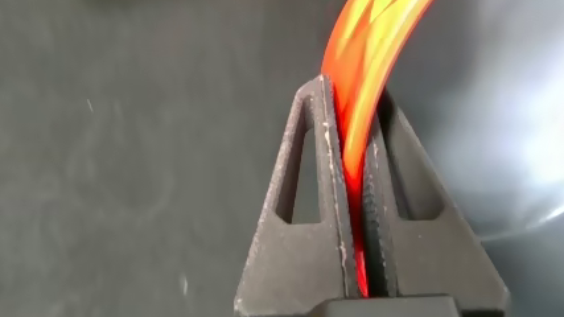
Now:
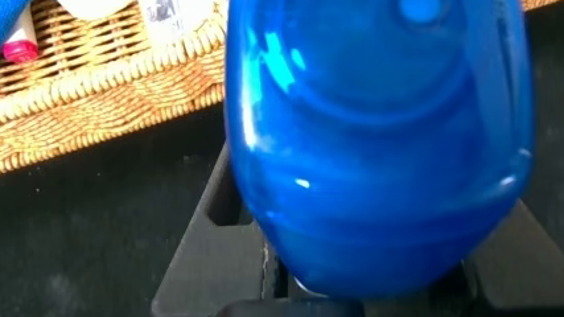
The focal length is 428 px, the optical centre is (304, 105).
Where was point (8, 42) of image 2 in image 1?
out of view
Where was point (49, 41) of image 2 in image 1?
out of view
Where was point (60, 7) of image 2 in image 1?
out of view
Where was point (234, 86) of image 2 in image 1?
moved
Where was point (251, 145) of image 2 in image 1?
moved
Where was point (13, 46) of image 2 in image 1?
out of view
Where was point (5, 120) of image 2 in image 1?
out of view
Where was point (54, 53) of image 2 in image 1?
out of view
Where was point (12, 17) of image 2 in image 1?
out of view
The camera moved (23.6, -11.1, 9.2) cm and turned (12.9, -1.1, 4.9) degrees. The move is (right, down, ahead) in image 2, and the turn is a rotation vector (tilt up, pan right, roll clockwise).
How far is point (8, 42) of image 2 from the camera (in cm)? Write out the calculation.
In image 1: out of view, so can't triangulate
Depth ≈ 19.9 cm
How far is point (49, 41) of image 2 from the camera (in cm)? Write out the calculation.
In image 1: out of view, so can't triangulate
Depth ≈ 21.4 cm
